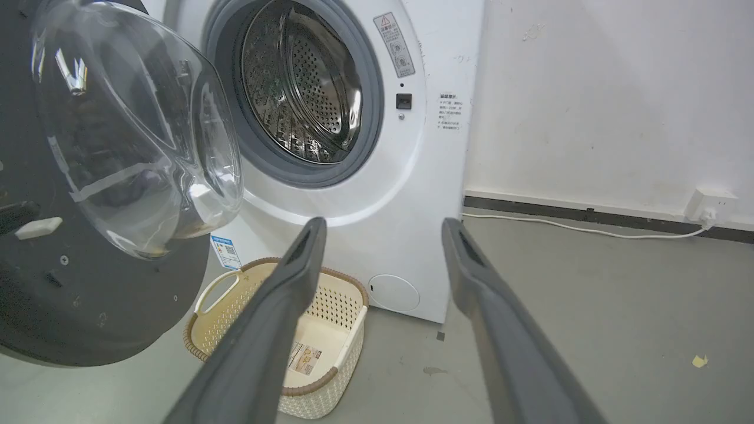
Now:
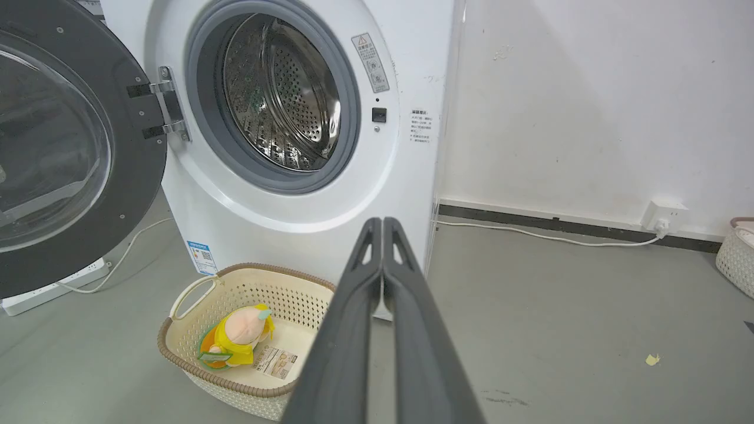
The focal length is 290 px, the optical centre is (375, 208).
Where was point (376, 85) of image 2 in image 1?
[401, 68]
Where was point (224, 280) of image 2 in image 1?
[248, 274]
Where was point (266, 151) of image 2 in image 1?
[286, 144]
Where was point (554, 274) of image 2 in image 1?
[589, 269]
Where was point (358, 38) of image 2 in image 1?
[381, 18]
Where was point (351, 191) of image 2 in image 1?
[374, 183]
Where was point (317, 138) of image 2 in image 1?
[337, 129]
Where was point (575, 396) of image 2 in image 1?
[615, 399]
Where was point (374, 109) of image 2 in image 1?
[399, 95]
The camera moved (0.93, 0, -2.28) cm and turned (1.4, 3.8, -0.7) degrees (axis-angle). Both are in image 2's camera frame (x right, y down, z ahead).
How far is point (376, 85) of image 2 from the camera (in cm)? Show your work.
Match in image 1: (401, 68)
Lens distortion: small
With the camera's turn undone = (401, 68) rotated by (-1.4, -3.8, 0.7) degrees = (383, 77)
Disparity in y = 77 − 85 = -8 px, too small to triangulate
Estimated depth ≈ 42.4 cm
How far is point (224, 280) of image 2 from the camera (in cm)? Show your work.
Match in image 1: (248, 274)
Lens distortion: small
With the camera's turn undone = (248, 274) rotated by (-1.4, -3.8, 0.7) degrees = (223, 282)
Disparity in y = 282 − 280 = 2 px, too small to triangulate
Estimated depth ≈ 61.3 cm
